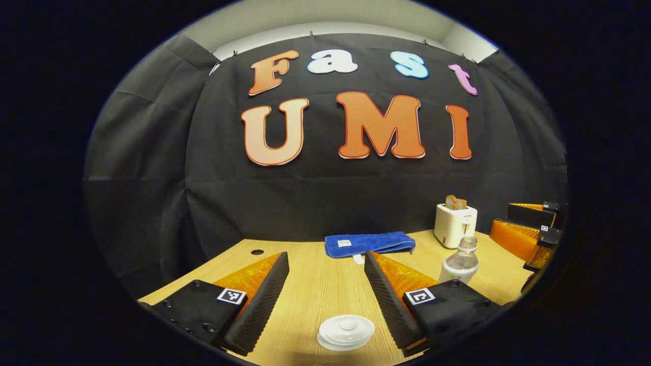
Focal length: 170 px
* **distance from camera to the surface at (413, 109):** 54.4 cm
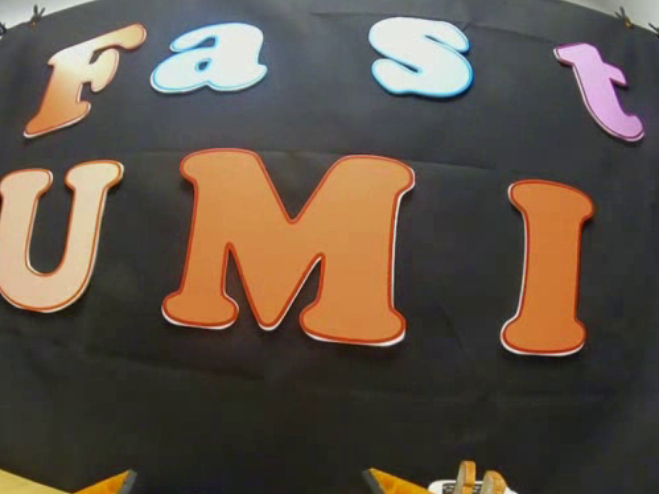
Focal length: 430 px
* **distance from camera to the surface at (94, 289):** 57.6 cm
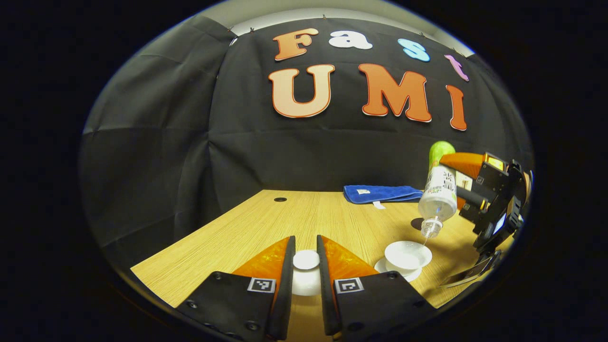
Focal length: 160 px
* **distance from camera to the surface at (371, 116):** 58.7 cm
